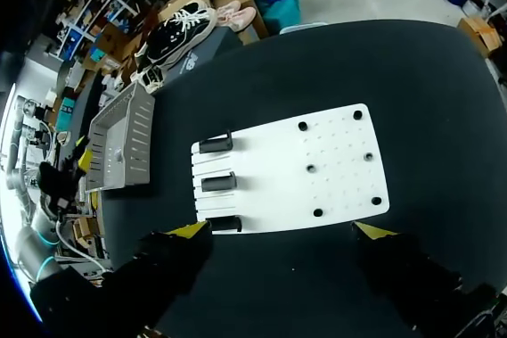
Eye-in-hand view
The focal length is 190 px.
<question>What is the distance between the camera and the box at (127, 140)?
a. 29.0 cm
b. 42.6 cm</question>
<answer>a.</answer>
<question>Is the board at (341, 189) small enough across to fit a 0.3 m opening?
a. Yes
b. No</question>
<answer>a.</answer>
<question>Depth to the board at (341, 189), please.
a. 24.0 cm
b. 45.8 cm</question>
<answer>a.</answer>
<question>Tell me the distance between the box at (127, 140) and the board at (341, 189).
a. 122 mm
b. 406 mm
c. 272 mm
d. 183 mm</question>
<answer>b.</answer>
